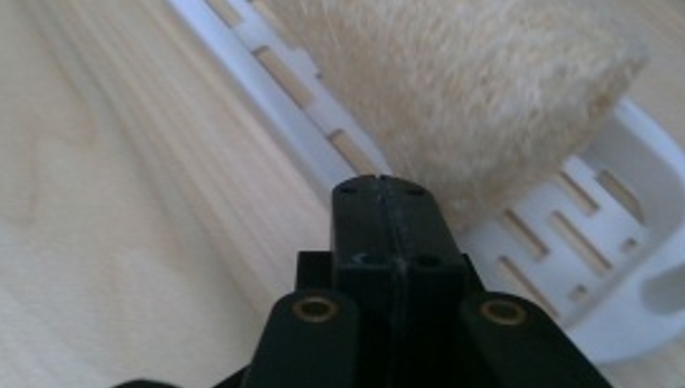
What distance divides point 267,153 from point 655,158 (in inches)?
3.51

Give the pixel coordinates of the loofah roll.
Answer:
(445, 39)

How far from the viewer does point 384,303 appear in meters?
0.075

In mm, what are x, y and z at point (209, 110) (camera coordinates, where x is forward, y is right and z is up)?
(138, -34, 21)

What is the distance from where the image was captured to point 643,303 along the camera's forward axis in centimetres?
11.0

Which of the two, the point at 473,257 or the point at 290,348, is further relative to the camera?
the point at 473,257

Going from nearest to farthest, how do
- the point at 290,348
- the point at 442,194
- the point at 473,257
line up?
the point at 290,348
the point at 442,194
the point at 473,257

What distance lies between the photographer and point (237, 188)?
0.130 metres

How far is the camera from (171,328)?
117 mm

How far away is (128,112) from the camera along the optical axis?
136 millimetres

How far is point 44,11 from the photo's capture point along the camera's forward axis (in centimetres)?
14.7

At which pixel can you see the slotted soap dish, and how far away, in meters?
[658,191], 0.128 meters

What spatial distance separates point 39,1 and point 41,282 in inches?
3.19

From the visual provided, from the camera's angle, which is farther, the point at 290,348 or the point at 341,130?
the point at 341,130

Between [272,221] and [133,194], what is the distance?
0.034m

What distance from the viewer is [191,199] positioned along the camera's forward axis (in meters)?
0.128

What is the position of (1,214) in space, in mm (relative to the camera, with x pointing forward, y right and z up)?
(124, -79, -5)

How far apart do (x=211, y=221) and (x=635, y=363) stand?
9.8cm

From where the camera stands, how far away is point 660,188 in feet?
0.419
